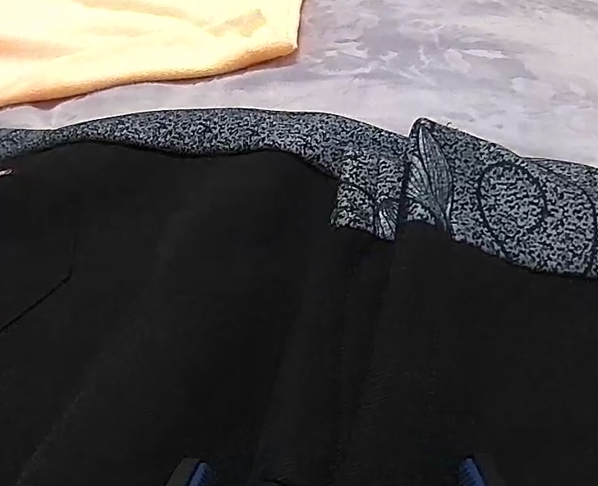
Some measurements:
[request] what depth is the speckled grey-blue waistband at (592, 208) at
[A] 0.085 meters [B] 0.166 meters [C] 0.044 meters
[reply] [B] 0.166 meters
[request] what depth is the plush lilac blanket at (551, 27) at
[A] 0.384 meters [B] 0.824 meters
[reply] [A] 0.384 meters
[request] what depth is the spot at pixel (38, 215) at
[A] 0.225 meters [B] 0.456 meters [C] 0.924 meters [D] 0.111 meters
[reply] [A] 0.225 meters
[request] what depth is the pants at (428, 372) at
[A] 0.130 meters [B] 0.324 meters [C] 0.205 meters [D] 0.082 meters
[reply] [A] 0.130 meters
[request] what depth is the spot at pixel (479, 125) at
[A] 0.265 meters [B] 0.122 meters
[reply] [A] 0.265 meters
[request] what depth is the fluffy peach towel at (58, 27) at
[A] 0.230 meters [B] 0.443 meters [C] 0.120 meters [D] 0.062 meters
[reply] [B] 0.443 meters
